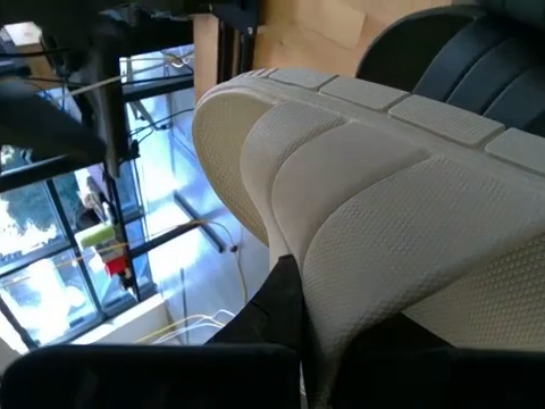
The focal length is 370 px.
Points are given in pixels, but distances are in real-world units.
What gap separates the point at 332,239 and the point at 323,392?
0.03m

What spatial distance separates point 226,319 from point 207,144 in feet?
12.48

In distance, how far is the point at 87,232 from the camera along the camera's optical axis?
2.29 meters

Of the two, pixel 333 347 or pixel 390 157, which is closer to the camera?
pixel 333 347

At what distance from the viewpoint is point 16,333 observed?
3.91 meters

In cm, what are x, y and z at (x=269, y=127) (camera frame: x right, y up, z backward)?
(-0.1, 2.6, -12.6)

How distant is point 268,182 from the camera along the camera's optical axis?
119mm

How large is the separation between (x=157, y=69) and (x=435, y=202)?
259.2 cm

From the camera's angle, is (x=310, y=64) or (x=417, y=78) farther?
(x=310, y=64)

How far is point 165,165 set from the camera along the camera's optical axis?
336.2 cm

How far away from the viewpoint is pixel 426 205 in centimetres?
7.9

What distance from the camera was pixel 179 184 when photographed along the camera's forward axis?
10.839ft

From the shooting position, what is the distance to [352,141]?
0.10 meters

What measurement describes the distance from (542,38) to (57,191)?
154.44 inches

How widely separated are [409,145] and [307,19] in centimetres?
47.4

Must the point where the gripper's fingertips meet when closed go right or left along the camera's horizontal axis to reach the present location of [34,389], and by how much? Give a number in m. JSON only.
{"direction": "left", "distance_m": 0.033}

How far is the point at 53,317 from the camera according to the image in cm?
412.4

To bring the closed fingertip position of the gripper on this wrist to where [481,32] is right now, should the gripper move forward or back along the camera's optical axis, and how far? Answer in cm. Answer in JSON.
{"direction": "forward", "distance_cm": 7.7}

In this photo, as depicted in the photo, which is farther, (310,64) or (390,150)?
(310,64)

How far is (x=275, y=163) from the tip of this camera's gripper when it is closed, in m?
0.04

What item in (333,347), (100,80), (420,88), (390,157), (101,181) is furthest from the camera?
(101,181)

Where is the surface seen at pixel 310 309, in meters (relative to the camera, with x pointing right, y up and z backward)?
(0.008, -0.022, -0.077)

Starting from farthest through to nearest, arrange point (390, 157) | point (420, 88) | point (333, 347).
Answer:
point (420, 88)
point (390, 157)
point (333, 347)

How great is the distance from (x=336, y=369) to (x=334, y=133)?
6.5 cm

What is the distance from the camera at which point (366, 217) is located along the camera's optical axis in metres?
0.08

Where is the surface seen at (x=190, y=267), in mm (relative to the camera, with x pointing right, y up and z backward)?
(-882, -677, -3935)

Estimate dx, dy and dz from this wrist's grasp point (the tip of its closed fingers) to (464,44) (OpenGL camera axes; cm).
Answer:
(9.0, 10.3, -8.1)
